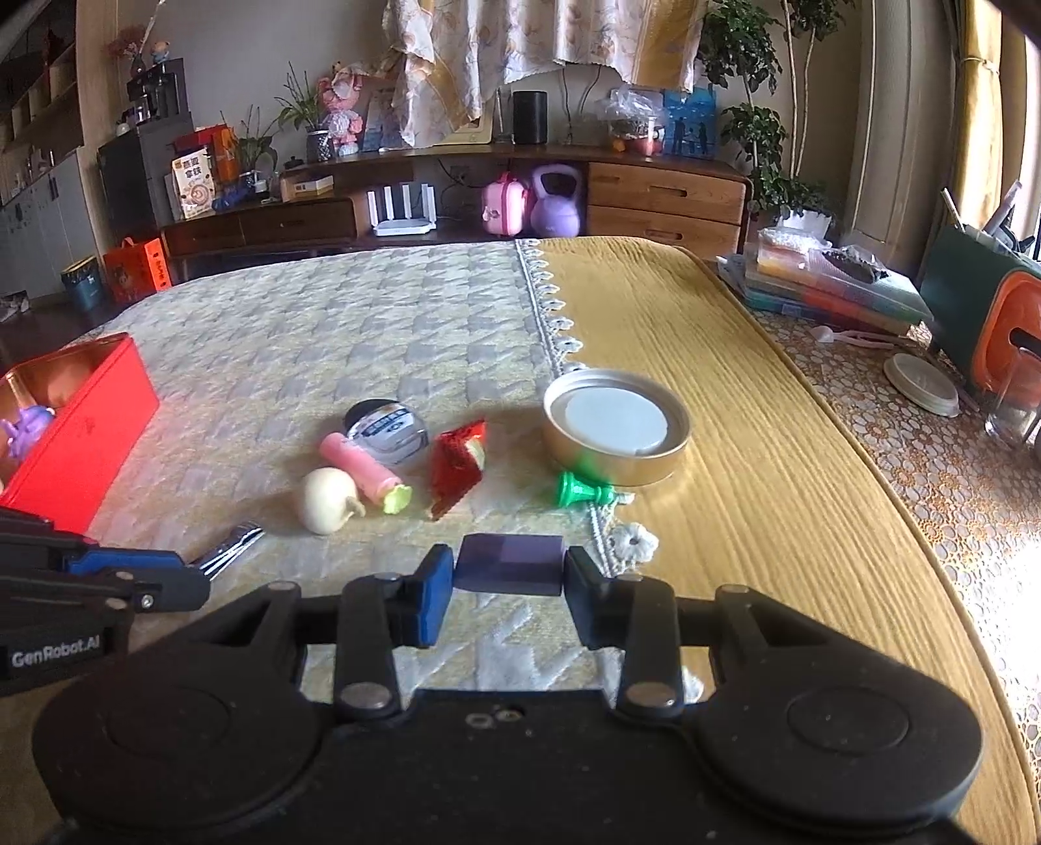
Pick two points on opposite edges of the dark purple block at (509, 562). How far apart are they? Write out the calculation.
True size ≈ 1.8 cm
Endpoints: (507, 594), (511, 533)
Apparent size = √((511 - 507)² + (594 - 533)²) = 61 px
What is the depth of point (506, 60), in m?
1.247
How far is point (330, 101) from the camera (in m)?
1.482
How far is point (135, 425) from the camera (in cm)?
26.5
